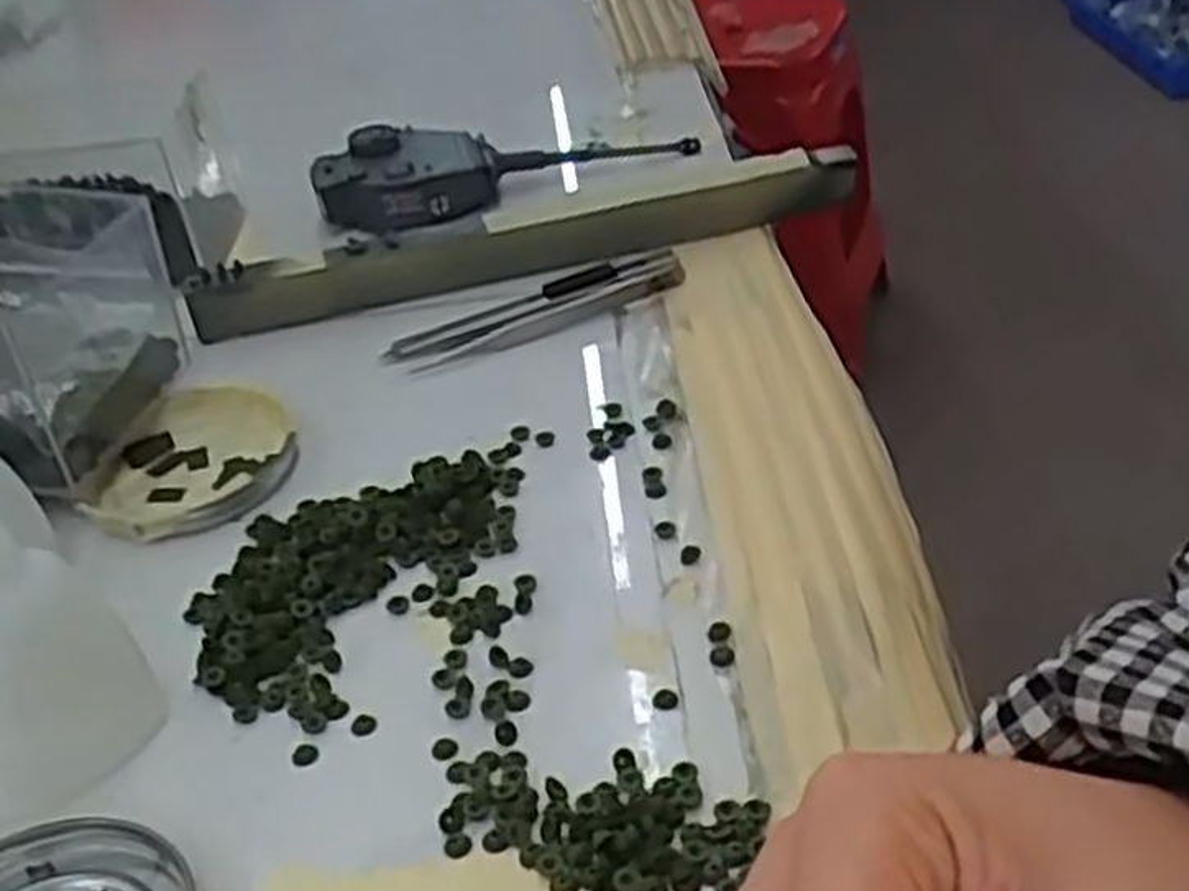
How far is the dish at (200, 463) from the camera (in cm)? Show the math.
Opposite edges: (92, 478), (286, 477)
Physical size: about 7.1 cm
Size in pixels = sqrt((286 - 92)^2 + (478 - 477)^2) = 194 px
Focal length: about 1220 px
Distance = focal length * physical size / size in pixels = 1220 * 7.1 / 194 = 44.6 cm
